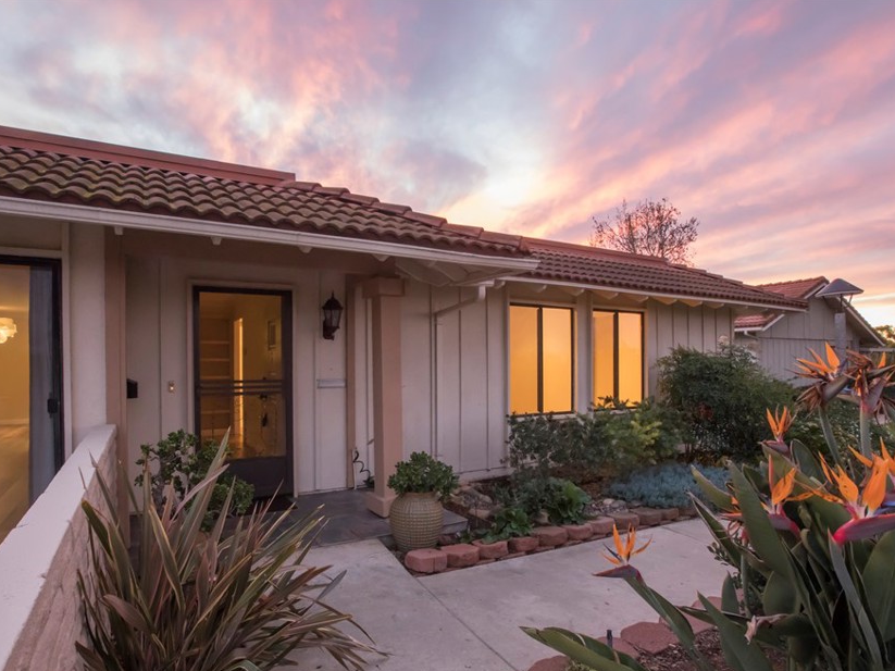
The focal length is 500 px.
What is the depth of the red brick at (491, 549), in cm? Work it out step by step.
Edges: (477, 551), (509, 550)
Real span ~ 28.5 cm
Span in pixels = sqrt((509 - 477)**2 + (551 - 550)**2) = 32 px
Depth = focal length * real span / span in pixels = 500 * 28.5 / 32 = 445.3 cm
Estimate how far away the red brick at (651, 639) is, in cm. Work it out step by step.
Edges: (620, 635), (676, 639)
Real span ~ 34.1 cm
Span in pixels = sqrt((676 - 620)**2 + (639 - 635)**2) = 56 px
Depth = focal length * real span / span in pixels = 500 * 34.1 / 56 = 304.5 cm
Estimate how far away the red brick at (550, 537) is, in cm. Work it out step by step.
Edges: (533, 535), (567, 532)
Real span ~ 32.6 cm
Span in pixels = sqrt((567 - 533)**2 + (535 - 532)**2) = 34 px
Depth = focal length * real span / span in pixels = 500 * 32.6 / 34 = 479.4 cm
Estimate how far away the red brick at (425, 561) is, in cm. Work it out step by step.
Edges: (404, 563), (447, 559)
Real span ~ 36.1 cm
Span in pixels = sqrt((447 - 404)**2 + (563 - 559)**2) = 43 px
Depth = focal length * real span / span in pixels = 500 * 36.1 / 43 = 419.8 cm
